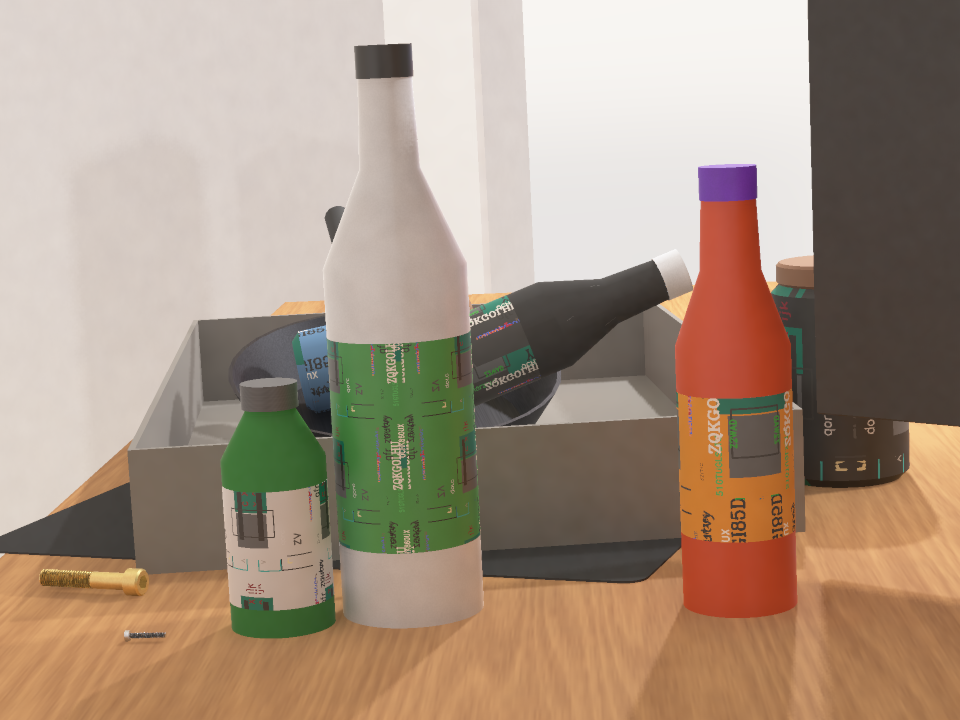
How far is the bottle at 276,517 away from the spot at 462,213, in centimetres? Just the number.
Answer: 258.7
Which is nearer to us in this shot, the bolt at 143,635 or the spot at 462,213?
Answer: bolt at 143,635
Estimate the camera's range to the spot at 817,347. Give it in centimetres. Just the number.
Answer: 118.2
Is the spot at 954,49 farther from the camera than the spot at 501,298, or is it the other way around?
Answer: spot at 501,298
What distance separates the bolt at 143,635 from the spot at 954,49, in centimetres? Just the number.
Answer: 53.4
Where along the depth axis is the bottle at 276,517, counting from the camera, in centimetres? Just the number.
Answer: 104.3
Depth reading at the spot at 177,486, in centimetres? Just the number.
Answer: 119.3
